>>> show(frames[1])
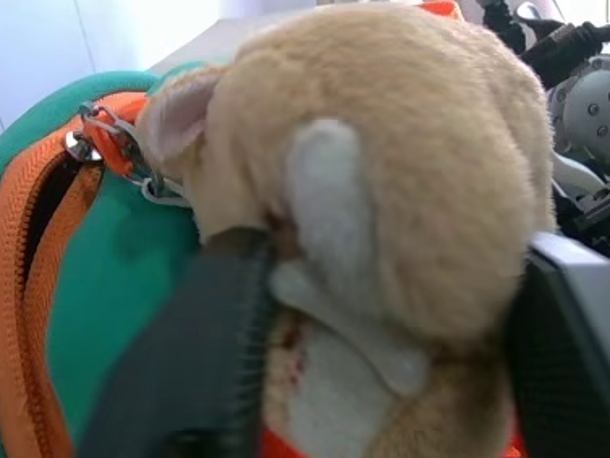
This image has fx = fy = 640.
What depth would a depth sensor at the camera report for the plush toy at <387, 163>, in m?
0.080 m

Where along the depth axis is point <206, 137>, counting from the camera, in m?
0.103 m

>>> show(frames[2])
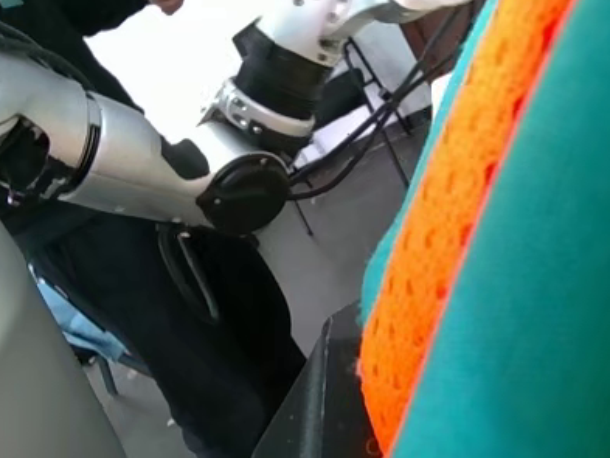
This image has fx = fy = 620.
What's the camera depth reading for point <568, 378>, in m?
0.050 m

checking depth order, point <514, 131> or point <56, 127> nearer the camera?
Point <514, 131>

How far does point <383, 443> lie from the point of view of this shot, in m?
0.063 m

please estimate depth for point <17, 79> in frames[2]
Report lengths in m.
0.315 m

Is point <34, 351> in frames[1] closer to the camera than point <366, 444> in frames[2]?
No

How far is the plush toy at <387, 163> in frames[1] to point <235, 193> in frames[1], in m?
0.025 m

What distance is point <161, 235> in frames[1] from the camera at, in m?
0.118 m

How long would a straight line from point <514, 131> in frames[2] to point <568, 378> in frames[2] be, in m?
0.022 m

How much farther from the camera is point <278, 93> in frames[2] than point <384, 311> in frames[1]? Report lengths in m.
0.305 m

